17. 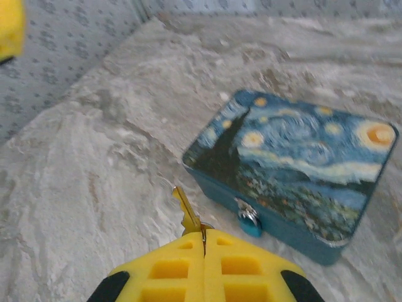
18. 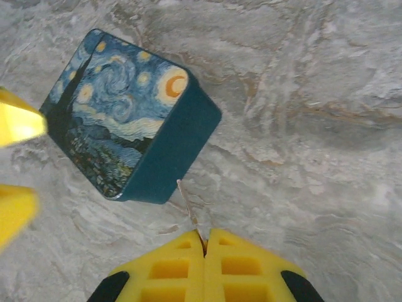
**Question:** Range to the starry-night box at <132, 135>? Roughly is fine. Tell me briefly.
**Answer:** Maybe 210 millimeters.

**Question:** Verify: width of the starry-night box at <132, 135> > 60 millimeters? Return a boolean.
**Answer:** true

